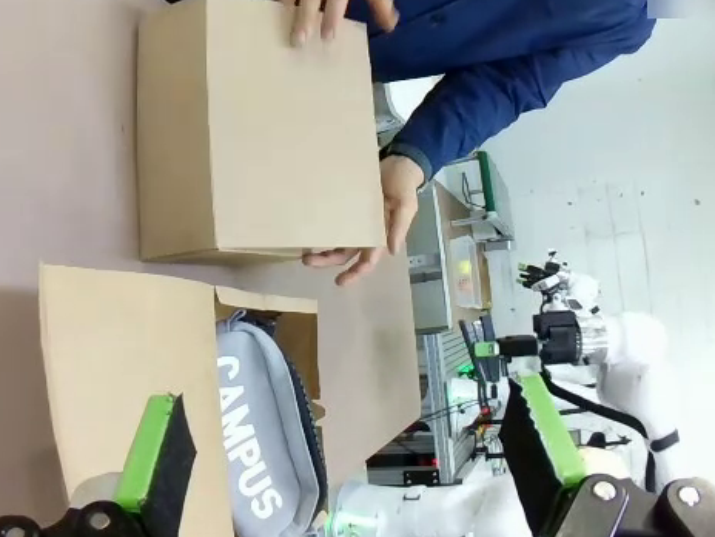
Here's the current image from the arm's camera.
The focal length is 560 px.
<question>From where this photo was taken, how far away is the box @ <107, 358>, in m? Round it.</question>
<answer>Looks like 0.29 m.</answer>
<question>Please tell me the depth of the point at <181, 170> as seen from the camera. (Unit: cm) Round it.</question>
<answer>Around 45 cm.</answer>
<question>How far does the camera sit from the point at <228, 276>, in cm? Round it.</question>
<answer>Maybe 60 cm.</answer>
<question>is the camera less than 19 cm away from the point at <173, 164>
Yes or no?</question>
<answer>no</answer>
